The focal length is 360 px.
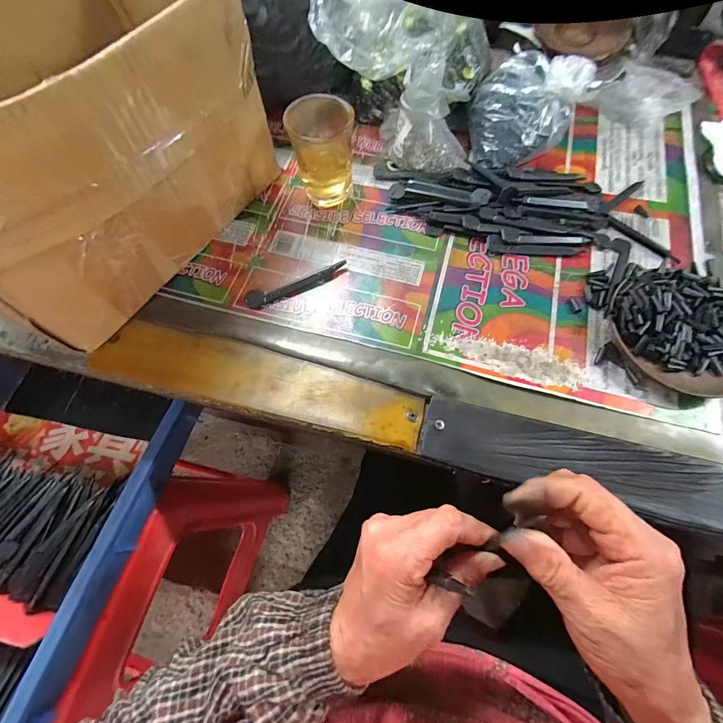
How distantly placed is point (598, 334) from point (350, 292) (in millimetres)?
224

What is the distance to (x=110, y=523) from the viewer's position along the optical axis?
1.125 feet

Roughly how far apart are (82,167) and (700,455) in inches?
18.63

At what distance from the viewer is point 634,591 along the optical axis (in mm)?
172

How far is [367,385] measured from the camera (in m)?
0.293

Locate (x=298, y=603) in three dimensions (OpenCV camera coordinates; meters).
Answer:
(-0.044, 0.167, 0.245)

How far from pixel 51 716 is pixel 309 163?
58.9 centimetres

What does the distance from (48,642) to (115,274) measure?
0.326 meters

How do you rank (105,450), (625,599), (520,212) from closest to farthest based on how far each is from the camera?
(625,599), (520,212), (105,450)

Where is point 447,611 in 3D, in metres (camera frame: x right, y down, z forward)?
(0.049, 0.141, 0.201)

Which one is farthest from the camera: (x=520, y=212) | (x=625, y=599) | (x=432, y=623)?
(x=520, y=212)

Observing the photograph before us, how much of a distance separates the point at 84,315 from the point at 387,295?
0.250 metres

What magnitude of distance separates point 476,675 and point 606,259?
387 mm

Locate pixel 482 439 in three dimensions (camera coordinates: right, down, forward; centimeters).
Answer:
(9.1, 5.9, 26.7)

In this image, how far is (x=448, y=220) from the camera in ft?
1.163

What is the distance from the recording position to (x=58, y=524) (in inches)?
15.26

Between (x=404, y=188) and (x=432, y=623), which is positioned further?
(x=404, y=188)

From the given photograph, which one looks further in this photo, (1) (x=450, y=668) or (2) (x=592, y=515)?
(1) (x=450, y=668)

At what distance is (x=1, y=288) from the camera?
231 millimetres

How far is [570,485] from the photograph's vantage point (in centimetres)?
19.3

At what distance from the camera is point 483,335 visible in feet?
1.027

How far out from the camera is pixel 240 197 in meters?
0.355

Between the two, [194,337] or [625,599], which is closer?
[625,599]
